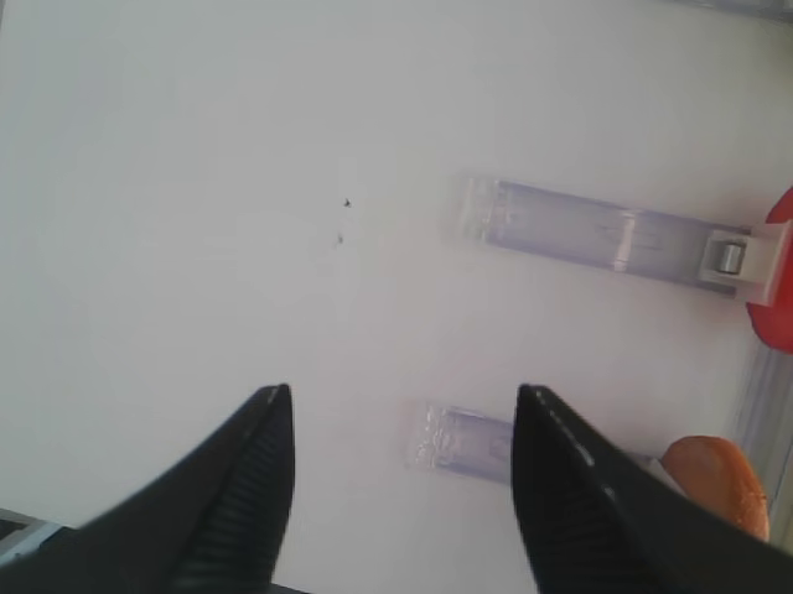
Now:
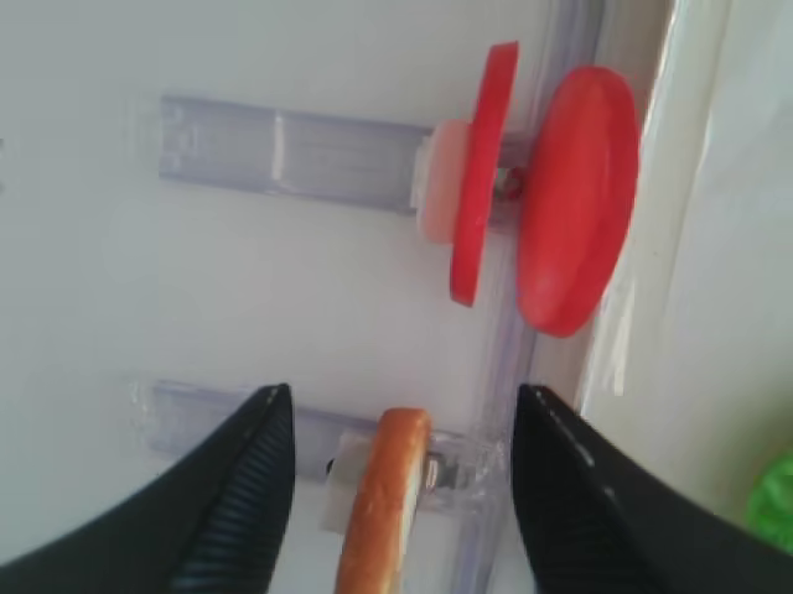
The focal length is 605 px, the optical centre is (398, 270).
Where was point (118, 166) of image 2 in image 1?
[451, 231]
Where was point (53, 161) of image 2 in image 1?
[396, 223]
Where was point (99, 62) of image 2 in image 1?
[452, 153]
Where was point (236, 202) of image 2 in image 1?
[544, 266]
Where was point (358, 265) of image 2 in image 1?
[640, 323]
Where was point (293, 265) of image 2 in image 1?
[584, 319]
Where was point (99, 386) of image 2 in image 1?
[396, 409]
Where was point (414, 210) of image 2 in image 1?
[692, 283]
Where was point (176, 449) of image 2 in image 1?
[456, 468]
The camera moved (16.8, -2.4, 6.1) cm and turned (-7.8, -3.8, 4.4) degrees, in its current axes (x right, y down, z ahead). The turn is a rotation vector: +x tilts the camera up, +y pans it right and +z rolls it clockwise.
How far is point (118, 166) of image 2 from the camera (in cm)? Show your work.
Same point in image 1: (451, 231)
Lens distortion: small
With the camera's turn undone = (451, 231) rotated by (7.8, 3.8, -4.4) degrees = (487, 141)
Disparity in x = 487 - 118 = 369 px
Pixels from centre = 487 - 398 = 89 px
Depth = (focal length · move right - pixels from centre · move ahead) / disparity = (605 · 16.8 - 89 · 6.1) / 369 = (10164 - 542.9) / 369 = 9621.1 / 369 = 26.1 cm
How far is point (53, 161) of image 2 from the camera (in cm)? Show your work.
Same point in image 1: (396, 223)
Lens distortion: small
With the camera's turn undone = (396, 223) rotated by (7.8, 3.8, -4.4) degrees = (430, 137)
Disparity in x = 430 - 53 = 377 px
Pixels from centre = 430 - 398 = 32 px
Depth = (focal length · move right - pixels from centre · move ahead) / disparity = (605 · 16.8 - 32 · 6.1) / 377 = (10164 - 195.2) / 377 = 9968.8 / 377 = 26.4 cm
